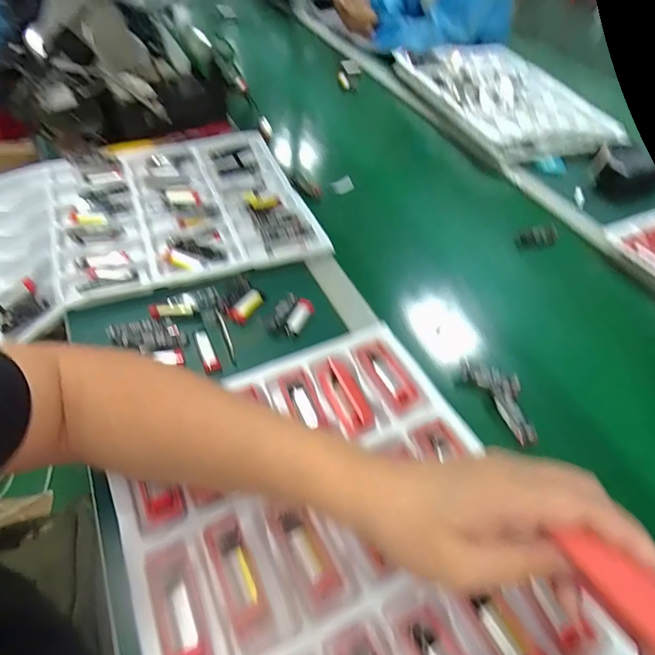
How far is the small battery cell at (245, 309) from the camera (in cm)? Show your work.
Endpoints: (232, 320), (260, 292)
Physical span ≈ 4.8 cm
Apparent span = √((260 - 232)² + (320 - 292)²) = 40 px
Focal length ≈ 450 px
Distance = focal length · physical span / apparent span = 450 · 4.8 / 40 = 54.0 cm
